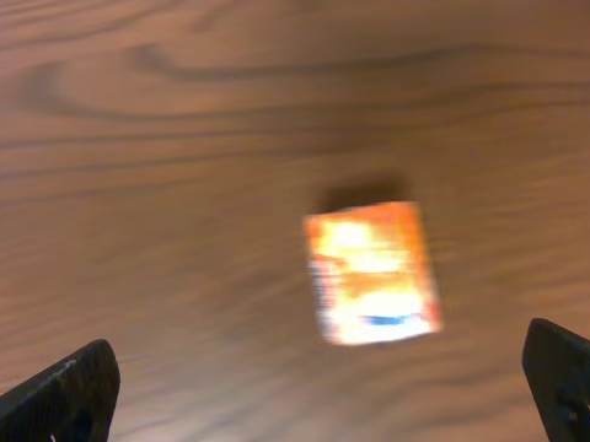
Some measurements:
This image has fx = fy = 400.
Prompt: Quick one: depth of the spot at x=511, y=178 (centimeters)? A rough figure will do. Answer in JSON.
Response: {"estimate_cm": 24}

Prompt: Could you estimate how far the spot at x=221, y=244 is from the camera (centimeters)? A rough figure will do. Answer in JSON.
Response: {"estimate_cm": 25}

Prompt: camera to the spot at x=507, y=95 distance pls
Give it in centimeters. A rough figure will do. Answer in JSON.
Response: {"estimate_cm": 25}

